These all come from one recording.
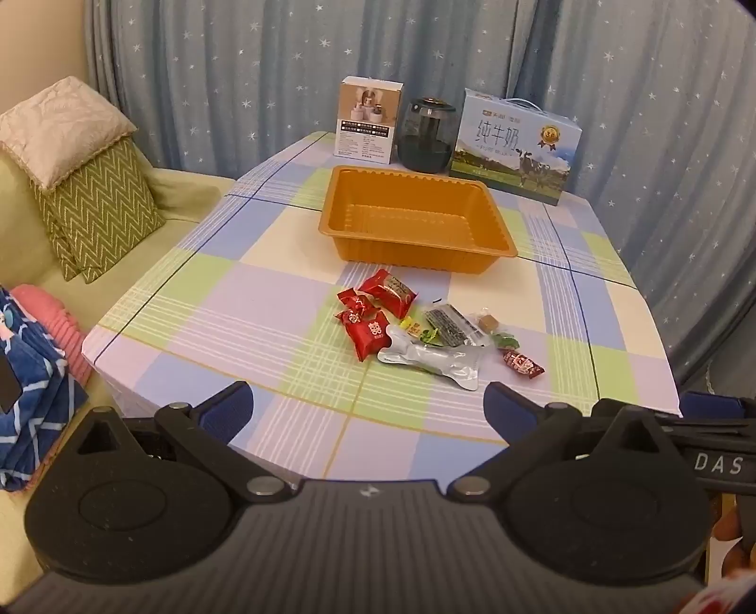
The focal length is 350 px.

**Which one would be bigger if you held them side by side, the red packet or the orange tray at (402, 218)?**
the orange tray

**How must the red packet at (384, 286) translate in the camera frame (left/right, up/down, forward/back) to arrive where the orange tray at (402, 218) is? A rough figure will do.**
right by 4 cm, up by 12 cm and forward by 18 cm

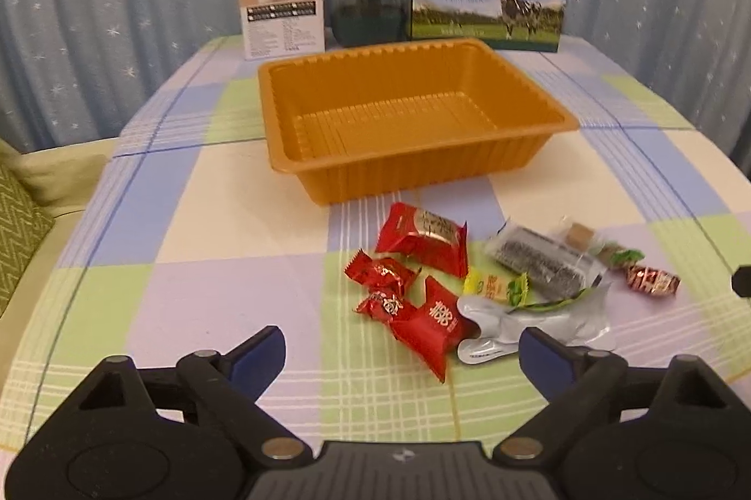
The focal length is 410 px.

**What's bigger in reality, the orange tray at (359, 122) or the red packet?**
the orange tray

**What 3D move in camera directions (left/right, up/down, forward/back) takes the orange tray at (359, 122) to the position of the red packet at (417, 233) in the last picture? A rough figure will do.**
right by 6 cm, down by 12 cm and back by 16 cm

